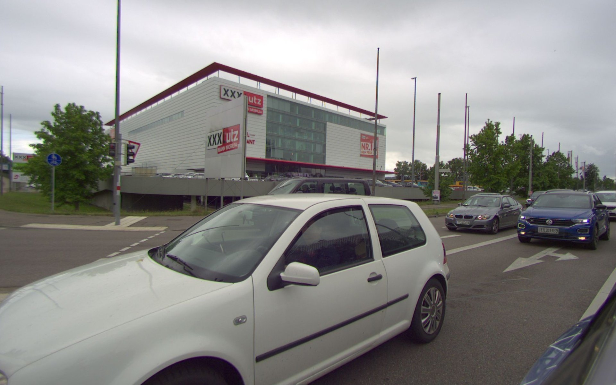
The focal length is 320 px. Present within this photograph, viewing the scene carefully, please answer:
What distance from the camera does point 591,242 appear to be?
8.49 meters

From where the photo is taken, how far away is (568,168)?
221ft

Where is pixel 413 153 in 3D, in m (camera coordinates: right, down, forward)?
(13.06, -4.10, 37.94)

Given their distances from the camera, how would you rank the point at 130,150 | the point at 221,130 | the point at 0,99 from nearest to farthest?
the point at 130,150 < the point at 221,130 < the point at 0,99

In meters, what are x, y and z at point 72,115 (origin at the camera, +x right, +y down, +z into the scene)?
(-18.14, -5.55, 25.04)

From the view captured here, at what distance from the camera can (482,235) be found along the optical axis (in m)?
11.0

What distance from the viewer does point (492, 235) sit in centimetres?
1112

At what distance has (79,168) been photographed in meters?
24.6

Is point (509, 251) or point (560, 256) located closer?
point (560, 256)

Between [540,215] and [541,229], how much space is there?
16.9 inches

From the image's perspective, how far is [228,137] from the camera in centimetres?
1804

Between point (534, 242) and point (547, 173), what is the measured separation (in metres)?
51.8

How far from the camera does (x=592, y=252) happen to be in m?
8.02

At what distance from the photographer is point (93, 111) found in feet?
85.9

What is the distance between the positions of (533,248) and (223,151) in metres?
15.2

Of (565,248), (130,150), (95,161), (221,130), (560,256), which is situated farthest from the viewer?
(95,161)

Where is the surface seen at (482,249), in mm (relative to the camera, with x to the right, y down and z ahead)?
(4633, 1512, 8282)

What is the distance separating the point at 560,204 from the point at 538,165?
5280cm

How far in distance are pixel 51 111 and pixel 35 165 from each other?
4.48 metres

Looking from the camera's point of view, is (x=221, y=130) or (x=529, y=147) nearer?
(x=221, y=130)

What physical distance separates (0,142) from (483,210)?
45.1m

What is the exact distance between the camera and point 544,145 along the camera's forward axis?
172 ft

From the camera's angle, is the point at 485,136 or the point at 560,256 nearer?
the point at 560,256
